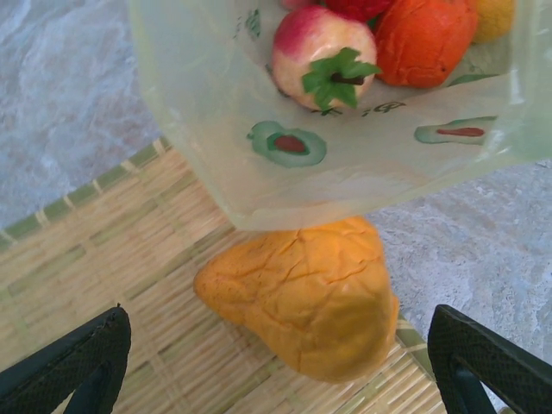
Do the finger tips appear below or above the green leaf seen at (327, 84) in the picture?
In the picture, the finger tips are below the green leaf seen at (327, 84).
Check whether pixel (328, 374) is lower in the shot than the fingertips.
Yes.
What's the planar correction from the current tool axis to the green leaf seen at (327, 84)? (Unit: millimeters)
Shift 26 millimeters to the right and 49 millimeters up.
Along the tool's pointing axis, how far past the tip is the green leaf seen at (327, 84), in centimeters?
Roughly 12.4 centimeters.
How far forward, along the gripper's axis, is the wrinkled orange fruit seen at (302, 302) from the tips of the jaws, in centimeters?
Roughly 1.4 centimeters ahead of the tips.
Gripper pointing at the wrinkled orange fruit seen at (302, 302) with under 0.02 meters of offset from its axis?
yes
